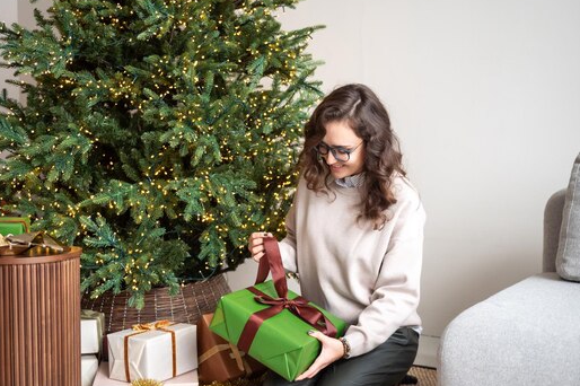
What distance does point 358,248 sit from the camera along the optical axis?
192 cm

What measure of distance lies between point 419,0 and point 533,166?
2.84 ft

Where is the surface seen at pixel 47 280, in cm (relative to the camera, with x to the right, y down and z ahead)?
(-67, 24, 166)

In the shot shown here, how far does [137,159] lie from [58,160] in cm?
28

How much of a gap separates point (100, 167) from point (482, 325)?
1513 millimetres

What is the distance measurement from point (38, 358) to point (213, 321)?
49 cm

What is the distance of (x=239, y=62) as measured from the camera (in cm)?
233

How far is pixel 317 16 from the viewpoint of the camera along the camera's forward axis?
112 inches

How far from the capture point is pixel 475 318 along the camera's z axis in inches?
54.1

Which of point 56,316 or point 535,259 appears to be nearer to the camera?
point 56,316

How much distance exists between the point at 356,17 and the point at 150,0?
3.43 ft

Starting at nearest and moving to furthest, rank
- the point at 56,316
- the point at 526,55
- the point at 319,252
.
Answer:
the point at 56,316
the point at 319,252
the point at 526,55

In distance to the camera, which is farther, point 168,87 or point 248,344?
point 168,87

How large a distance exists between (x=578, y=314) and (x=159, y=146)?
1.43 meters

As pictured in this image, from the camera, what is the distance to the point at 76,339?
5.81 ft

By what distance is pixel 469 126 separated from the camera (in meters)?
2.55

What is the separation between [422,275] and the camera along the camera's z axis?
105 inches

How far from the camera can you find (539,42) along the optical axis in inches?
94.9

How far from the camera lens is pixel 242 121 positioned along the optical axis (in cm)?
222

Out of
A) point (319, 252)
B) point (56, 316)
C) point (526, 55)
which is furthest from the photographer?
point (526, 55)

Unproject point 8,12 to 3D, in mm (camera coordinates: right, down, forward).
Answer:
(-1815, -1160, 3872)

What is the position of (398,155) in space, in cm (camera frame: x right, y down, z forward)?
(35, -12, 192)

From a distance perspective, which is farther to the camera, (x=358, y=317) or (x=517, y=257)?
(x=517, y=257)
